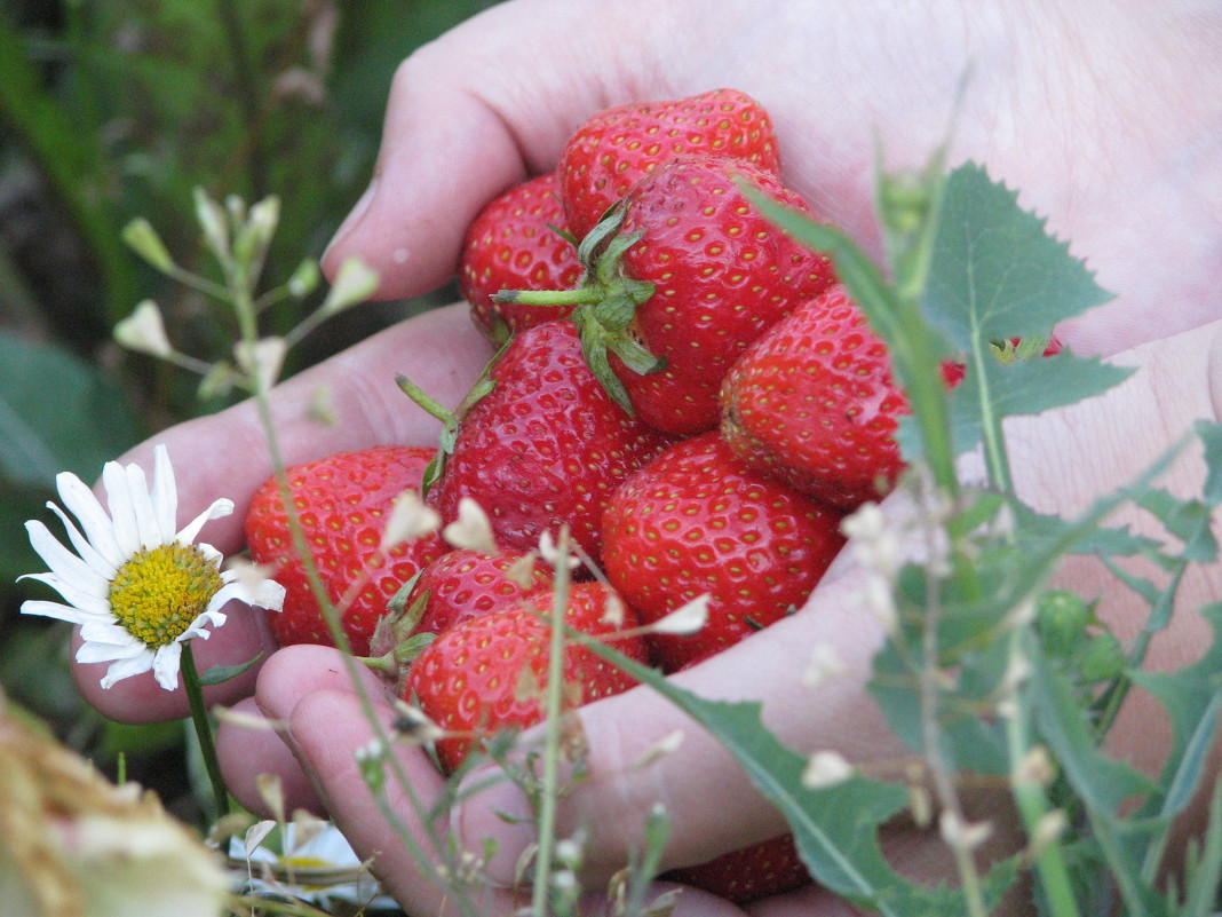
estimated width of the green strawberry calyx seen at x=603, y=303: 1.0 inches.
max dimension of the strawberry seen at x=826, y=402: 1.7 inches.
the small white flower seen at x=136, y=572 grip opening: 1.1 inches.
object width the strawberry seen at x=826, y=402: 1.0 inches.
